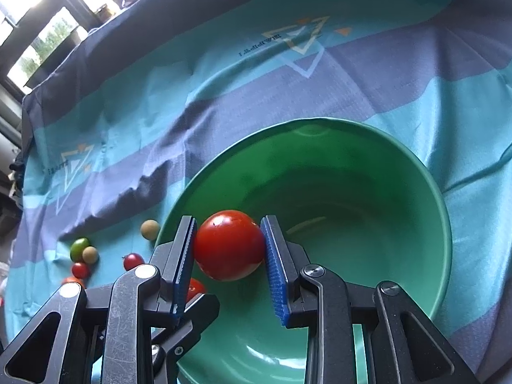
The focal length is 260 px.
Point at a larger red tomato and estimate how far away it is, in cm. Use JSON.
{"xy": [229, 246], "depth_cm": 9.7}
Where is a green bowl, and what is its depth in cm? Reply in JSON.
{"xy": [347, 193], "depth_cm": 20.5}
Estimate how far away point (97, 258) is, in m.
0.34
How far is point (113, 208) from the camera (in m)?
0.34
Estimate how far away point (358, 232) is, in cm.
18.6
